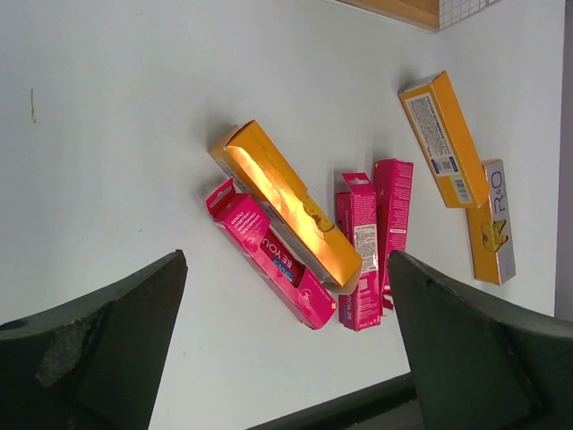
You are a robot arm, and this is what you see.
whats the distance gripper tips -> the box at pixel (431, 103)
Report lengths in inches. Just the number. 14.5
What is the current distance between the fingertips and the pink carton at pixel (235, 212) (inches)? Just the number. 6.7
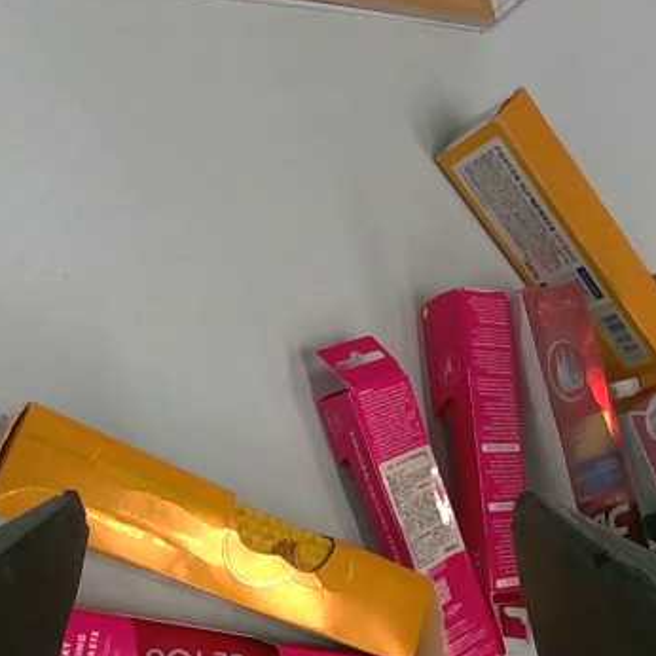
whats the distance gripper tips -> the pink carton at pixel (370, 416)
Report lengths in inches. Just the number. 7.9
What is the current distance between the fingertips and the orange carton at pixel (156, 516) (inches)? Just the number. 5.0
